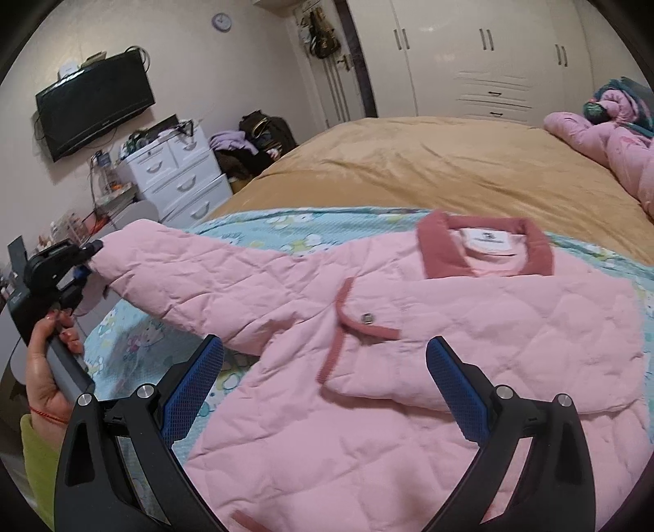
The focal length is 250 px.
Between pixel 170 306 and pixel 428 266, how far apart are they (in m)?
0.337

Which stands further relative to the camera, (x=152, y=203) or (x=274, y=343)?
(x=152, y=203)

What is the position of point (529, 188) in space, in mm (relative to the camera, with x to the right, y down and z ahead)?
(524, -207, 457)

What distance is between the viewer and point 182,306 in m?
0.269

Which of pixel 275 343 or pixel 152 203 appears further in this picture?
pixel 152 203

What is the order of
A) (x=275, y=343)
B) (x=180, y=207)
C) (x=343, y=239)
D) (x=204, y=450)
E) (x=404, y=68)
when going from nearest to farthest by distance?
1. (x=204, y=450)
2. (x=275, y=343)
3. (x=343, y=239)
4. (x=180, y=207)
5. (x=404, y=68)

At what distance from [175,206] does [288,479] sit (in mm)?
1434

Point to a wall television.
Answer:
(94, 104)

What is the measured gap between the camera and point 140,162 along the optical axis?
96.4 centimetres

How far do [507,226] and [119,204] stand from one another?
5.000ft

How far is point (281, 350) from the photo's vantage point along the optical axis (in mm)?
276

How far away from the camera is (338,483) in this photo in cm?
15.8

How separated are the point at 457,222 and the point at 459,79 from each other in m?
2.201

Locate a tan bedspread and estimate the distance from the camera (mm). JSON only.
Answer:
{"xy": [429, 163], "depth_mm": 654}

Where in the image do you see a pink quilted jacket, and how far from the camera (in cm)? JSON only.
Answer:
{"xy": [470, 327], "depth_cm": 21.5}

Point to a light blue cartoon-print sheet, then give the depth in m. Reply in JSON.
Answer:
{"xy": [254, 230], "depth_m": 0.562}

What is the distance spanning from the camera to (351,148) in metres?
0.911

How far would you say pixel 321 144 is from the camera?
41.26 inches

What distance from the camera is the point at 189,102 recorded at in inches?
55.13

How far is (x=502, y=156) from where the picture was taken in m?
0.633

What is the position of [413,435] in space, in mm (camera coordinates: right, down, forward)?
(81, 153, 184)
